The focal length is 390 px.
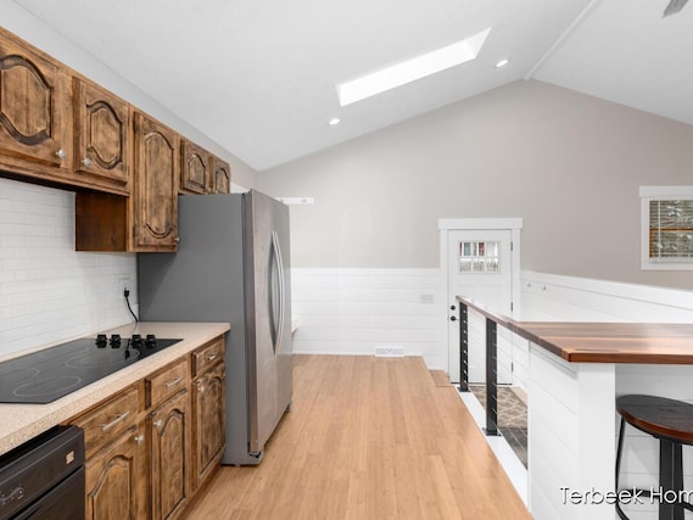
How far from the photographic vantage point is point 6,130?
131 cm

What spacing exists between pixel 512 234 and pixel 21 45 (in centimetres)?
496

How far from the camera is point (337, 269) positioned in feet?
17.1

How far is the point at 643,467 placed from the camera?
5.52 ft

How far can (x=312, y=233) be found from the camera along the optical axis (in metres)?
5.23

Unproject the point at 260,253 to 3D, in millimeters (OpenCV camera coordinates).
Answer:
(-574, -41, 2581)

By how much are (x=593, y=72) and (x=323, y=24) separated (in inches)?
143

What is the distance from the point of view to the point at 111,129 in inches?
74.3

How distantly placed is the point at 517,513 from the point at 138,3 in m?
3.29

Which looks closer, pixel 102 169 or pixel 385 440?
pixel 102 169

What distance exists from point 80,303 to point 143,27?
1.57m

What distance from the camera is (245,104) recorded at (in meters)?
3.28

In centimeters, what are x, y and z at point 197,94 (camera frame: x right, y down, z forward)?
(-112, -125, 293)

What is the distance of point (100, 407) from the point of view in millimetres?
1407

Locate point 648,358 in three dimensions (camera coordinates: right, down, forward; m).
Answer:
(1.07, 0.35, 1.37)

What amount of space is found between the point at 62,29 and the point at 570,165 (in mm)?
5294

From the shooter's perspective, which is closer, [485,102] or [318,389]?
[318,389]

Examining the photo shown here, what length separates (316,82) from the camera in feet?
10.7

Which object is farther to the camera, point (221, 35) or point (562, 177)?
point (562, 177)

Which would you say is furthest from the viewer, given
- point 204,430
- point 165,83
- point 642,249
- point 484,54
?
point 642,249

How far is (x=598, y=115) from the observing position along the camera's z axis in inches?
196

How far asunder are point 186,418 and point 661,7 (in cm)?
479

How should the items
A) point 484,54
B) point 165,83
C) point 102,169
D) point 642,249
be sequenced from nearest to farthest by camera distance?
1. point 102,169
2. point 165,83
3. point 484,54
4. point 642,249
